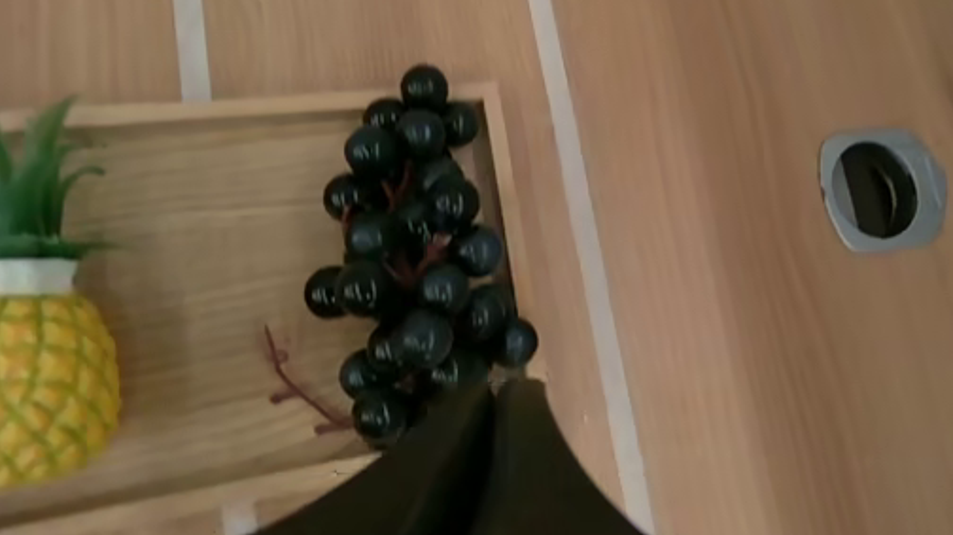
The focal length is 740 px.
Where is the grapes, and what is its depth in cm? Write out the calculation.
Location: (413, 259)
Opposite edges: (307, 282), (495, 230)
Size in the image = sqrt((495 - 307)^2 + (282 - 230)^2) = 195 px
True size ≈ 7.3 cm
Depth = focal length * true size / size in the image = 740 * 7.3 / 195 = 27.7 cm
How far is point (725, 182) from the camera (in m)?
0.381
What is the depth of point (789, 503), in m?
0.352
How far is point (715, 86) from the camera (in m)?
0.392
